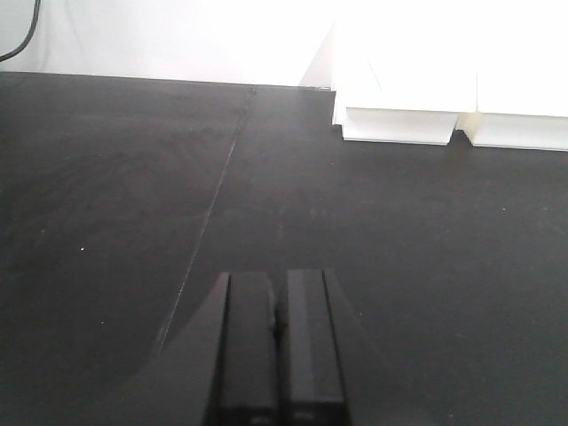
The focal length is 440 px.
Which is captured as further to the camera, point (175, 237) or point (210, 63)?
point (210, 63)

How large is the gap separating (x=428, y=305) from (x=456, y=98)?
0.923ft

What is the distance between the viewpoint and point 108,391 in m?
0.26

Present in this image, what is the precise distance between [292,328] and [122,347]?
9.28 inches

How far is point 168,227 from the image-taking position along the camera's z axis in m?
0.40

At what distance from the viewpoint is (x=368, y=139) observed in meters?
0.55

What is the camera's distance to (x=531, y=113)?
0.49 m

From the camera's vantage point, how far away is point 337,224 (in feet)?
1.32

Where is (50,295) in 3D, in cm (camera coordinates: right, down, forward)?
(-16.4, 7.5, 32.4)

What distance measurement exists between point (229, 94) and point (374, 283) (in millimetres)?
438

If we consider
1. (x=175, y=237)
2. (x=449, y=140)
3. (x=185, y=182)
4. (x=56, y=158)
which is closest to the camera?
(x=175, y=237)

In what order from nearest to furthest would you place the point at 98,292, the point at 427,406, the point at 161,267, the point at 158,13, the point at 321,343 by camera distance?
1. the point at 321,343
2. the point at 427,406
3. the point at 98,292
4. the point at 161,267
5. the point at 158,13

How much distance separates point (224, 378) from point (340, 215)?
1.130 feet

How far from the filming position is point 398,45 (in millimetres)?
673

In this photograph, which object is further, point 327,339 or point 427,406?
point 427,406

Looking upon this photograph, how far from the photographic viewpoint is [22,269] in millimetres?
346

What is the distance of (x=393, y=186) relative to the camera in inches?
18.13

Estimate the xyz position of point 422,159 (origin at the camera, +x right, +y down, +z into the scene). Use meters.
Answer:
(0.171, -0.039, 0.513)

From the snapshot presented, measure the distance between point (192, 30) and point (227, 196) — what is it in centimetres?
38.4

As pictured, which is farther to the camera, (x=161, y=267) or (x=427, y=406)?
(x=161, y=267)

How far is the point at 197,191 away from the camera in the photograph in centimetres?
44.7

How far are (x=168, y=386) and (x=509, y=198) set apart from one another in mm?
459

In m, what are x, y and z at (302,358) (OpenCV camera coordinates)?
(0.005, 0.030, 0.080)
